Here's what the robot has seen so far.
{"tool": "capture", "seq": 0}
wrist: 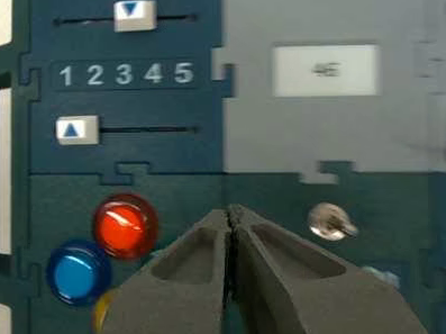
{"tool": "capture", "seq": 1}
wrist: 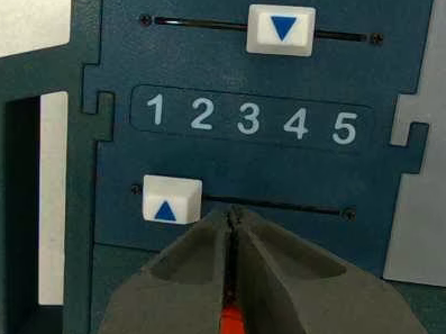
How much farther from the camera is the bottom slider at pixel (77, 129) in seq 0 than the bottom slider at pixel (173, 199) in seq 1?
3.1 in
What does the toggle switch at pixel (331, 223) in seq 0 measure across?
0.8 in
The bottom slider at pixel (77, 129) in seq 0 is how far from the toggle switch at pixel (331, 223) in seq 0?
5.1 in
